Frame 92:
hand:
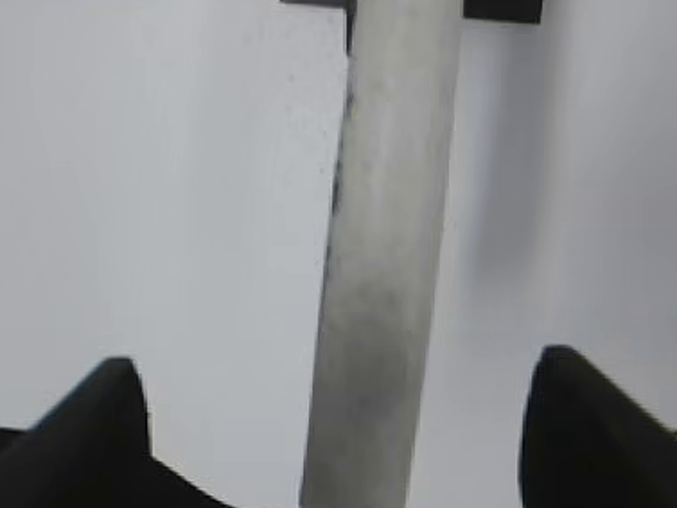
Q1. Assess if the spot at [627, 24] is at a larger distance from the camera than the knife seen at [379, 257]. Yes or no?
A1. Yes

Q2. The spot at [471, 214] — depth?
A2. About 28.6 cm

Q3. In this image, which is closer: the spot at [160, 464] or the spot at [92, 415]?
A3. The spot at [92, 415]

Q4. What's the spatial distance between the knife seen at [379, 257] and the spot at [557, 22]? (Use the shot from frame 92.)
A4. About 15.4 cm

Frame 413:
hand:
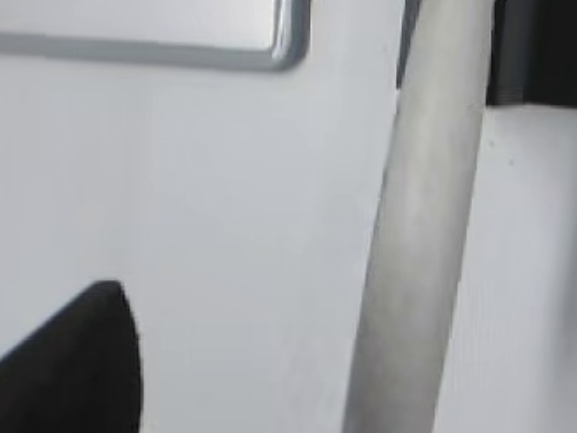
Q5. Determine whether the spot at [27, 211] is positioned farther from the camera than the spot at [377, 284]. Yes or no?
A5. Yes

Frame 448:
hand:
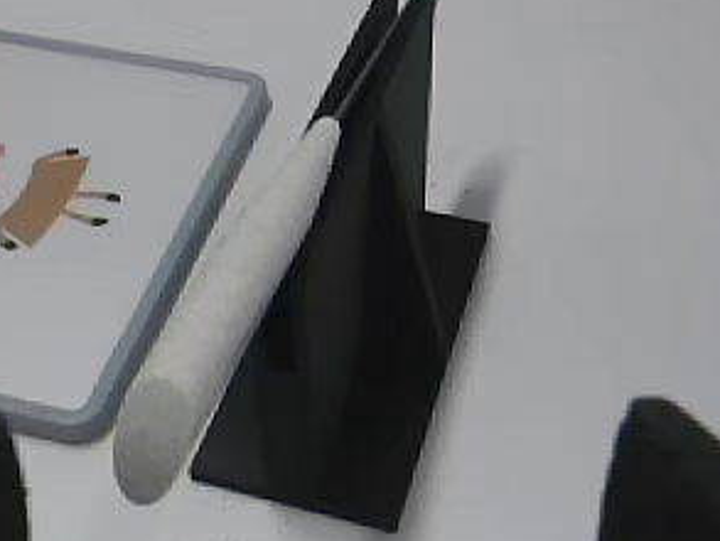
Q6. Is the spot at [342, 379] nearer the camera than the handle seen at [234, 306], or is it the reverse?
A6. The handle seen at [234, 306]

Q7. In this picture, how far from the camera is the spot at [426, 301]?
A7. About 44.5 cm

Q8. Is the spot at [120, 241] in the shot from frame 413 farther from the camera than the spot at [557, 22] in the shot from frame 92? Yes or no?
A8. Yes

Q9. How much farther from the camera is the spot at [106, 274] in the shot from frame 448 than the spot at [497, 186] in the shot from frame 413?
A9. 19.7 cm

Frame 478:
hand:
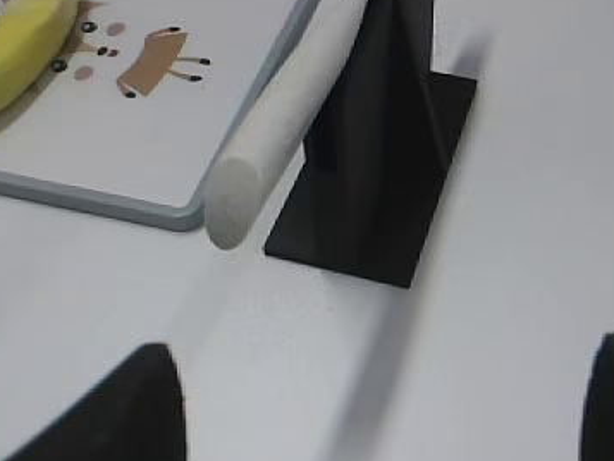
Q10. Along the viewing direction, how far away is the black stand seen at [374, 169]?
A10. About 41.3 cm

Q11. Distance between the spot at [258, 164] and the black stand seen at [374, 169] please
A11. About 15.0 cm

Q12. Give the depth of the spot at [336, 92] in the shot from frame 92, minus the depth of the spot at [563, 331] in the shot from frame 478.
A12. -11.5 cm

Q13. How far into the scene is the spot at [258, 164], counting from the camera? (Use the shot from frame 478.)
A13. About 27.2 cm

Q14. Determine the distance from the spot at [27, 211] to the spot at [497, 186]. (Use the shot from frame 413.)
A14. About 19.1 cm

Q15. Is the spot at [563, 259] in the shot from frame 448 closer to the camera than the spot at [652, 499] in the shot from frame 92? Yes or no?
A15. No

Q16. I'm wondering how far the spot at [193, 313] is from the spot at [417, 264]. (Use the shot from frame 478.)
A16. About 11.2 cm

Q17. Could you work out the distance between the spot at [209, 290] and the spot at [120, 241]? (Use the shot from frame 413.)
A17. About 4.2 cm

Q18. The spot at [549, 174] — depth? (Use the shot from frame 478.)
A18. About 45.2 cm

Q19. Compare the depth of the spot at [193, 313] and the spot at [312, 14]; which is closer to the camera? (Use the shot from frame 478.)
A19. The spot at [193, 313]

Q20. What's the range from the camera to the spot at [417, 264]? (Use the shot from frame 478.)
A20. About 42.2 cm

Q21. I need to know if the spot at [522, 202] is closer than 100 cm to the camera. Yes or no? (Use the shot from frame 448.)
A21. Yes

